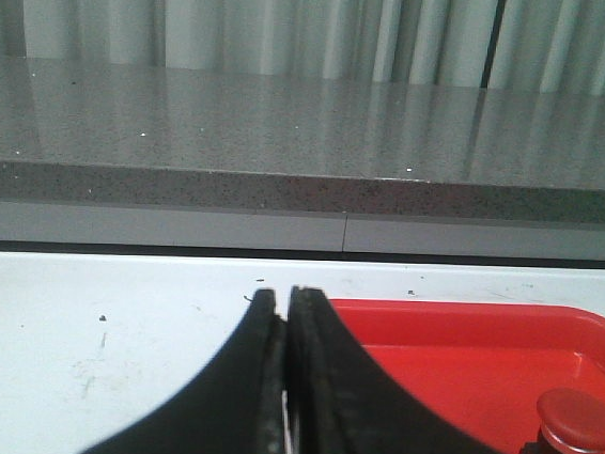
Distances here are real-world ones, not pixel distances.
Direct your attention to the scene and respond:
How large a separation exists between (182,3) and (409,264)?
29.05 inches

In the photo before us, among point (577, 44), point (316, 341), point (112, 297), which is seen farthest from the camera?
point (577, 44)

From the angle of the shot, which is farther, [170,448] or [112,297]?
[112,297]

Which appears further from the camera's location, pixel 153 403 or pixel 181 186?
pixel 181 186

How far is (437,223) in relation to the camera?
55.8 centimetres

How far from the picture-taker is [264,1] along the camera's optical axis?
101.6 centimetres

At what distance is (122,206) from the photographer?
0.52m

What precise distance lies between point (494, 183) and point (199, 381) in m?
0.51

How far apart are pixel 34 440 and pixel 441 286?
374 millimetres

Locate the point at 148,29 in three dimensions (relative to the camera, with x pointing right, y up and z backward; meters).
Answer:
(-0.316, 0.404, -1.057)

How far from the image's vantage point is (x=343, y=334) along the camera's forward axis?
0.10 meters

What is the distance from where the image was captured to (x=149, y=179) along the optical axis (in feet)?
1.66

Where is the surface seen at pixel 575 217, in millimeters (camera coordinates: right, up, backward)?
(284, 10, -556)

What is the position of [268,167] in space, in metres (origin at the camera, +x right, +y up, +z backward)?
(-0.034, 0.061, -0.533)

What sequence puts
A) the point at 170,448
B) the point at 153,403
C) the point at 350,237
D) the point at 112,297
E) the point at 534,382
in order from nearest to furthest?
the point at 170,448 → the point at 153,403 → the point at 534,382 → the point at 112,297 → the point at 350,237

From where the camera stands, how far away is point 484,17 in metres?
1.08

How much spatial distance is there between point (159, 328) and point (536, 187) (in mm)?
389

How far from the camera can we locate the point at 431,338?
0.43 m

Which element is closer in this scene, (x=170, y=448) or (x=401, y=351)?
(x=170, y=448)

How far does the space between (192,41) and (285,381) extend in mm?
1044

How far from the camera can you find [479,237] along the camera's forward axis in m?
0.57

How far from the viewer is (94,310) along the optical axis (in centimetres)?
44.8

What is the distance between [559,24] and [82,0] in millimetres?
970
